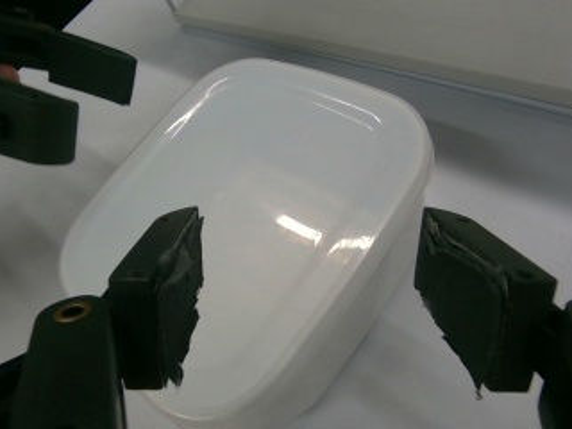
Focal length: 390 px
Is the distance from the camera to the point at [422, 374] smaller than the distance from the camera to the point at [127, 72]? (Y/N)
Y

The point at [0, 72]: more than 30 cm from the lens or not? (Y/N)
N

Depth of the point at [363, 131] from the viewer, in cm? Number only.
13.0

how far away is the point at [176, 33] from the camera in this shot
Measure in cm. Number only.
32.1

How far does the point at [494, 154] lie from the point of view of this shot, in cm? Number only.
17.9

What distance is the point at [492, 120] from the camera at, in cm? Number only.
18.7

